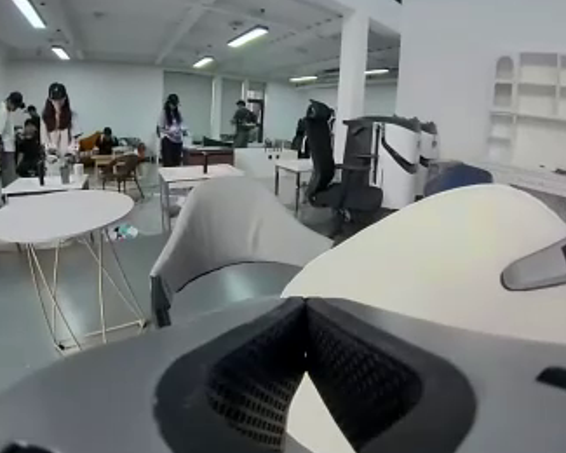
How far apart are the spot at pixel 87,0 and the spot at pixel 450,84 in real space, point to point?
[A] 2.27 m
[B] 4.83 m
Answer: [B]
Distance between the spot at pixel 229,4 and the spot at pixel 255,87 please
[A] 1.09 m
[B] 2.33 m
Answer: [B]
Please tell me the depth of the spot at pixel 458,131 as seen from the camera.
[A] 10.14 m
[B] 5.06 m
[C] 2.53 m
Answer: [C]
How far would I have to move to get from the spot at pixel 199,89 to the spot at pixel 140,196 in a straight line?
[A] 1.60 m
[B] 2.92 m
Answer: [B]
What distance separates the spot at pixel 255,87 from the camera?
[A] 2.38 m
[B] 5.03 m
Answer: [B]
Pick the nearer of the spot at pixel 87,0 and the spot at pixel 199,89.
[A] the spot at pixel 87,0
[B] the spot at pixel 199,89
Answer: [A]
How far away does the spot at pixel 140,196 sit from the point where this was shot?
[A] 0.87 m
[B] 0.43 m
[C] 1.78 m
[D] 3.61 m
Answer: [D]
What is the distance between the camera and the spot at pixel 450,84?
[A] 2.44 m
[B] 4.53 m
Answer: [A]
